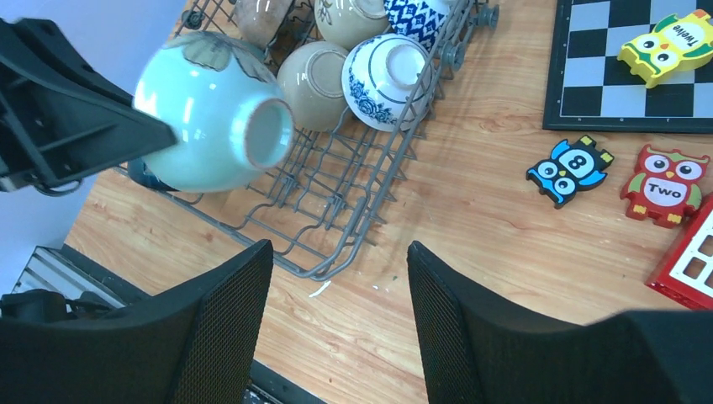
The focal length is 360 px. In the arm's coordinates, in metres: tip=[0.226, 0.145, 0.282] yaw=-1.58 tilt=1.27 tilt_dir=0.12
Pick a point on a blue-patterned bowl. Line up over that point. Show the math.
Blue-patterned bowl: at (417, 16)
Spot straight below the gripper: (446, 305)
Offset right in the picture ≈ 0.010 m, after correcting for the viewing angle (in raw pixels, the point is left of the landing spot)
Offset up in the picture ≈ 0.316 m
Picture right, in the arm's axes = (cos(yaw), sin(yaw)) = (cos(-1.58), sin(-1.58)) = (-0.009, -1.000)
Picture up, in the arm's axes = (-sin(yaw), cos(yaw)) = (1.000, -0.009)
Move = offset right × picture right + offset up × picture up = 0.010 × (-0.009, -1.000) + 0.316 × (1.000, -0.009) = (0.316, -0.013) m
Target = tip + move = (0.226, 0.145) + (0.316, -0.013) = (0.542, 0.132) m
Length of the move = √(0.316² + (-0.013)²) = 0.316 m
Lined up already (within 0.02 m)? 0.316 ≥ 0.02, so no
